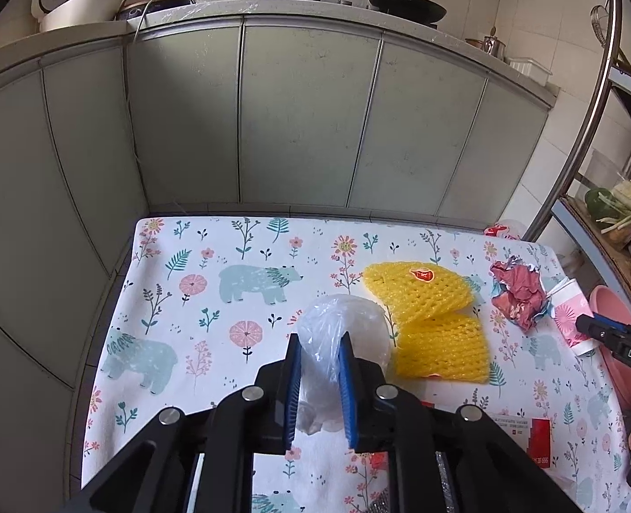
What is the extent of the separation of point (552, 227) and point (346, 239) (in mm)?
1056

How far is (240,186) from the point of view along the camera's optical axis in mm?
929

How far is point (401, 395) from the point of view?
0.228 ft

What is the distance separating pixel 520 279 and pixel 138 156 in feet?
3.463

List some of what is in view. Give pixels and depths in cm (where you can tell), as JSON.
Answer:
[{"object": "plastic bag", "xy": [340, 331], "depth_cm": 11.4}, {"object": "yellow foam nets", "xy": [429, 318]}, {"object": "worktop", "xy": [180, 309], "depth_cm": 18.2}]

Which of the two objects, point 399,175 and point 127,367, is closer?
point 127,367

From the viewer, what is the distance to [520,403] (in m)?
0.152

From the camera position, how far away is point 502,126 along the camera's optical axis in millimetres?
782

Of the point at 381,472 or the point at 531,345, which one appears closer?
the point at 381,472

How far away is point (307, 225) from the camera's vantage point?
245mm

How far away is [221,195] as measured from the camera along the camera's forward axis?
947 millimetres

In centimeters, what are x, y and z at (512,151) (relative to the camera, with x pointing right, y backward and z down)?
(80.7, -85.5, -44.9)

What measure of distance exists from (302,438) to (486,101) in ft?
3.523

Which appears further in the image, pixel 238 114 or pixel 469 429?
pixel 238 114

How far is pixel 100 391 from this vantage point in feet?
0.391

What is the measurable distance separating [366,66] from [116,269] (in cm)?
99.7

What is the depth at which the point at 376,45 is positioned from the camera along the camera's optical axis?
0.612 meters

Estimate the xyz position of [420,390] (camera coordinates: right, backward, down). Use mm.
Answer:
(71, -159, 90)
